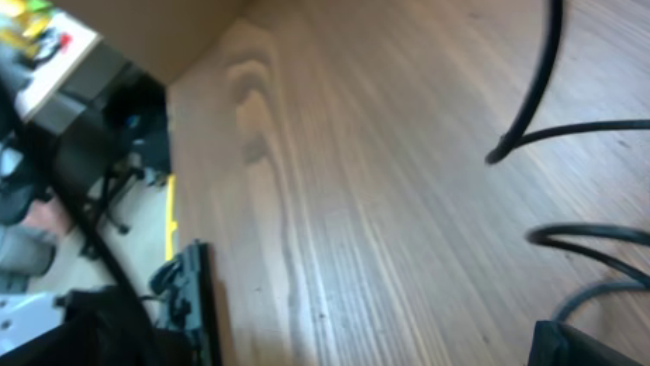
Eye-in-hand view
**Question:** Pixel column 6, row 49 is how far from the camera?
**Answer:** Approximately 199.5 centimeters.

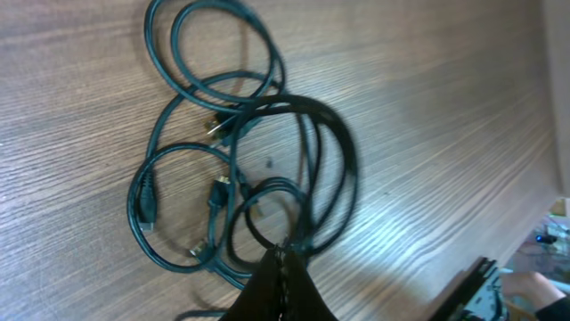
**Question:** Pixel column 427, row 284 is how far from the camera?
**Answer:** Approximately 41.7 centimeters.

